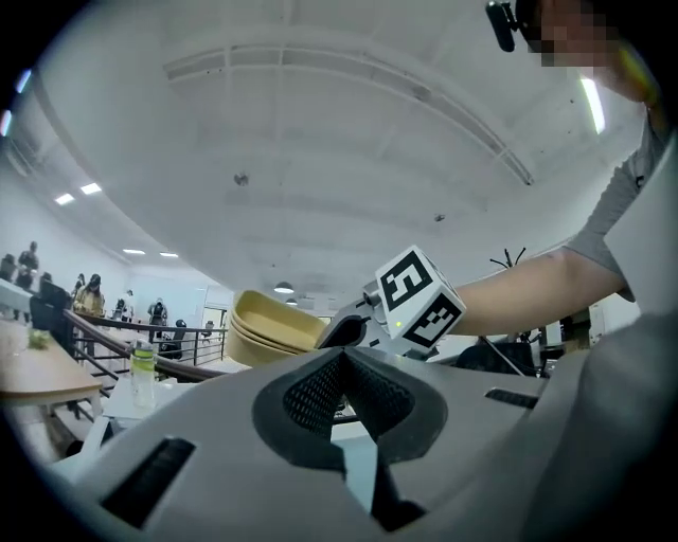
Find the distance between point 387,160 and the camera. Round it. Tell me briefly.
The distance between the lens and point 387,160 is 217 cm.
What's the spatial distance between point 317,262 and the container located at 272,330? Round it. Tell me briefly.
From point 317,262 to the container located at 272,330 it is 474 cm.
